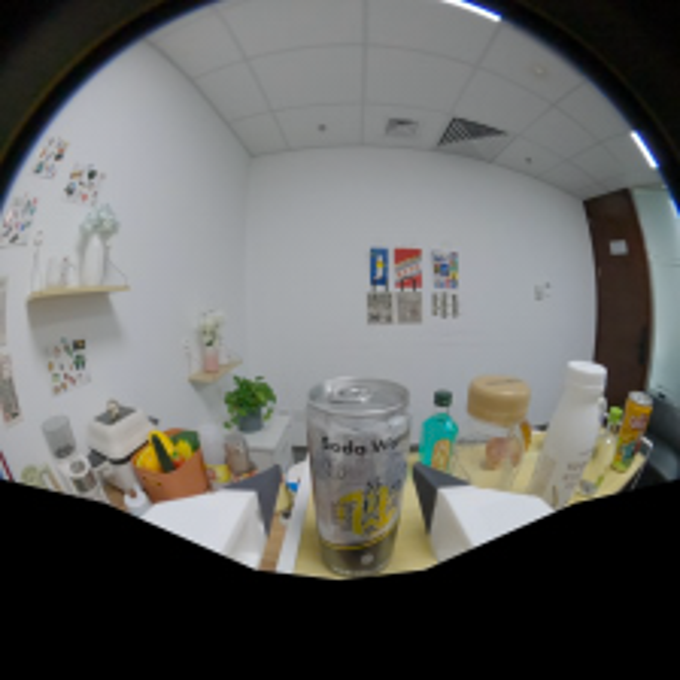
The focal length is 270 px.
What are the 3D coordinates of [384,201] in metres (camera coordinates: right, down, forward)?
(0.332, -1.061, 1.793)

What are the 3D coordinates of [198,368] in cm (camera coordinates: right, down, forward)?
(-75.7, 14.5, 127.6)

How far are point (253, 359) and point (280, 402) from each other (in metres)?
0.405

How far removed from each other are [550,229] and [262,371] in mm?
2960

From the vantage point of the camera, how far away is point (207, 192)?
4.025ft

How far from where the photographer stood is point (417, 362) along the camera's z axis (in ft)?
6.454

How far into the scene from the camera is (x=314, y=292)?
75.60 inches

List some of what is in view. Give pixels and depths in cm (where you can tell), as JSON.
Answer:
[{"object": "shelf", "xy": [217, 371], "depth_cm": 128.1}, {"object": "white bottle", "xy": [572, 432]}, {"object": "soda water can", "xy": [359, 475]}]

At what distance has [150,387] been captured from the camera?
34.13 inches

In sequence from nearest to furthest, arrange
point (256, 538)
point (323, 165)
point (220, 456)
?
point (256, 538)
point (220, 456)
point (323, 165)

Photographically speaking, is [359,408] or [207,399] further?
[207,399]

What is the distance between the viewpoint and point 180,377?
1.099m

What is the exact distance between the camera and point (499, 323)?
1892mm

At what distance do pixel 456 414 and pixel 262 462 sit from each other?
1.600m

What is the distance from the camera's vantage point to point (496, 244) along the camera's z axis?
179.6cm

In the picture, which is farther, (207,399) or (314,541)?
(207,399)

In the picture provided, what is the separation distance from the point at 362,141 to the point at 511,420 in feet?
7.333

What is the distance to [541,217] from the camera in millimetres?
1719
